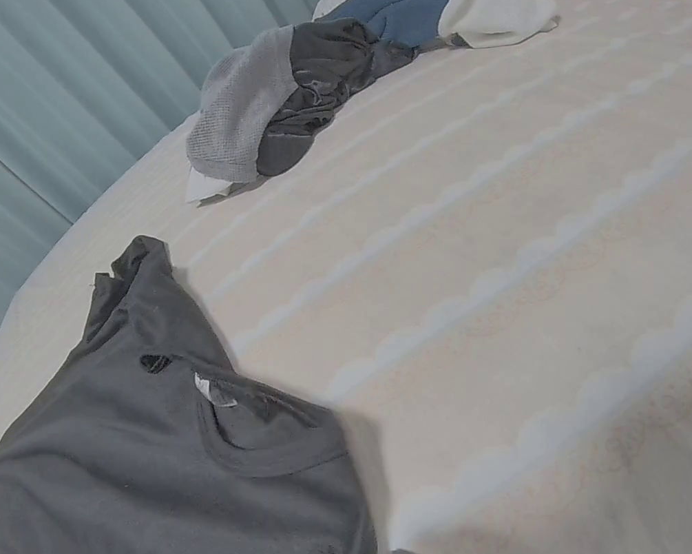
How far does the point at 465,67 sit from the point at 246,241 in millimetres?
302

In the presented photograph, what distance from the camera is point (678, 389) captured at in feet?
0.321

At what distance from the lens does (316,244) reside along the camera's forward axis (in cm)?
26.2

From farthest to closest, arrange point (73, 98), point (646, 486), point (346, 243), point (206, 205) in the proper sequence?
point (73, 98) > point (206, 205) > point (346, 243) > point (646, 486)

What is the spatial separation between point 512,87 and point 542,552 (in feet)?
1.149

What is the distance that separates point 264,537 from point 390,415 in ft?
0.251

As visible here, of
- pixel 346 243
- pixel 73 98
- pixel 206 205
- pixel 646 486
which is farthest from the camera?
pixel 73 98

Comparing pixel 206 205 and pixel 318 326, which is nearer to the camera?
pixel 318 326

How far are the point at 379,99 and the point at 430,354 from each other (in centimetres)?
34.1

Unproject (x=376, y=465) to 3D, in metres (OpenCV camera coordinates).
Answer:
(0.013, 0.077, 0.134)

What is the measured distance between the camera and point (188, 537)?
5.57 inches

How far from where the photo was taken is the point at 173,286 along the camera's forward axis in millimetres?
287

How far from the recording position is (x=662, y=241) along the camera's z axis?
0.141m

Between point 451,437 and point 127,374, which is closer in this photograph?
point 451,437

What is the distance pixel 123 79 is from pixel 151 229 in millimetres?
1179

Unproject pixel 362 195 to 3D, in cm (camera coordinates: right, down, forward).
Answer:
(1.2, -6.3, 27.8)

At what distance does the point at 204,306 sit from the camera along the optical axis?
280 mm

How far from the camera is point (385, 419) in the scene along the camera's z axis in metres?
0.147

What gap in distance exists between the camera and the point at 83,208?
1398 millimetres

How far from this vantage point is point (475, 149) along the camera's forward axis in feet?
0.836

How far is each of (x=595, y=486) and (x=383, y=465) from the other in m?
0.083

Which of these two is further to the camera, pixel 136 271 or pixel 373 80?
pixel 373 80

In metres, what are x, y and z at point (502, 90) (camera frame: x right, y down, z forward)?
(0.137, -0.175, 0.303)
